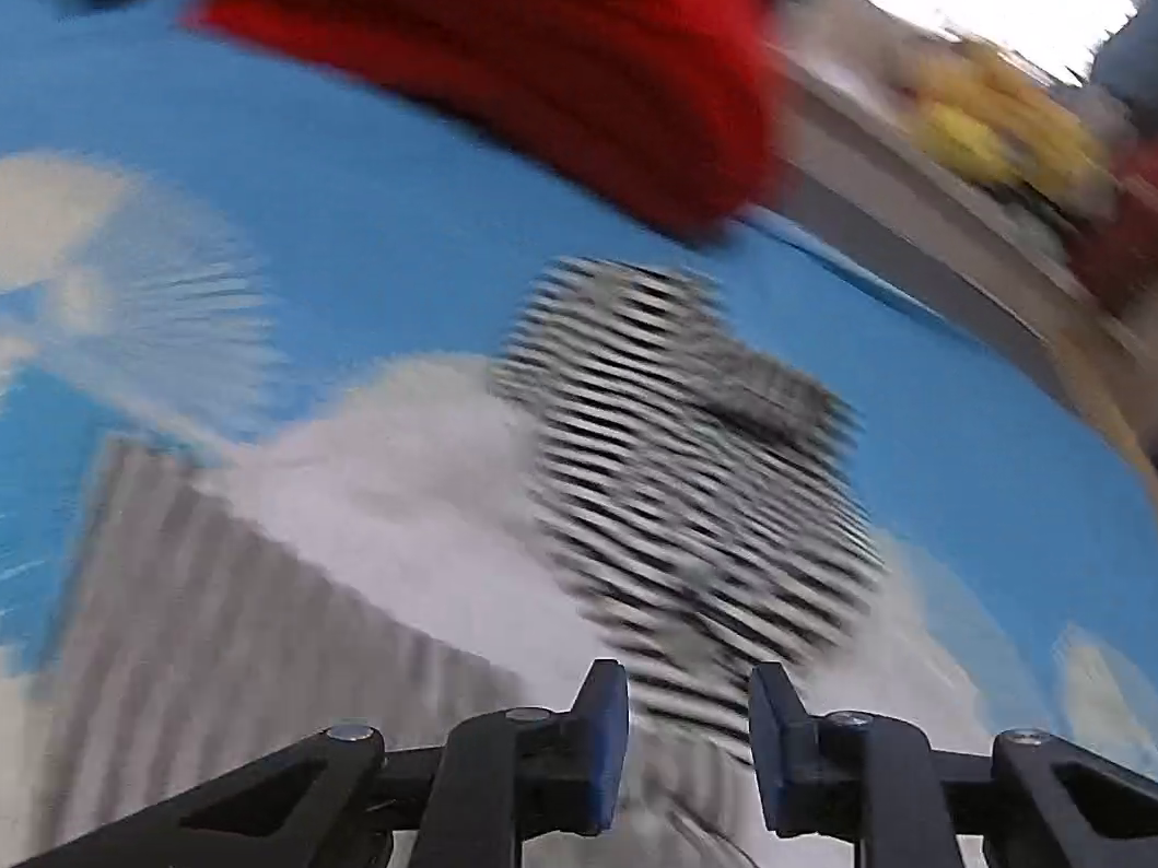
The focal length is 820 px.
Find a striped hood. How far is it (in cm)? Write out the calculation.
Pixel: (697, 500)
Edges: (507, 345), (837, 644)
Span in the image = sqrt((837 - 507)^2 + (644 - 345)^2) = 445 px
Physical span ≈ 28.5 cm
Distance = focal length * physical span / span in the image = 820 * 28.5 / 445 = 52.5 cm
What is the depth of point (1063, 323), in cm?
142.2
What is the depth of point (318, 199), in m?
0.492
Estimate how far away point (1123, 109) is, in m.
1.557
